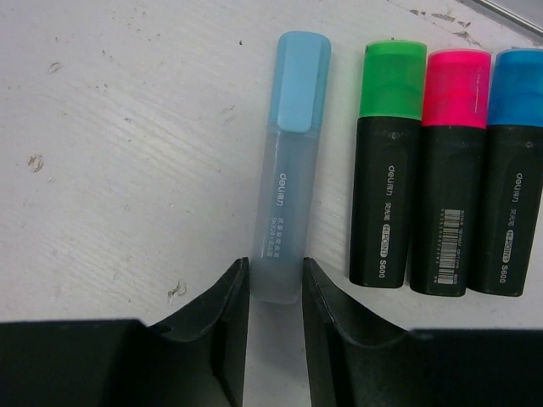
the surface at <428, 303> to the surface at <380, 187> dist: 6 centimeters.
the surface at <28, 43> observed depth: 15 centimeters.
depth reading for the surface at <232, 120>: 15 centimeters.
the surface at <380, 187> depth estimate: 14 centimeters.
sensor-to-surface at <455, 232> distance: 14 centimeters.
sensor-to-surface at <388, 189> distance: 14 centimeters.
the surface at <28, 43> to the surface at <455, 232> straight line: 21 centimeters.
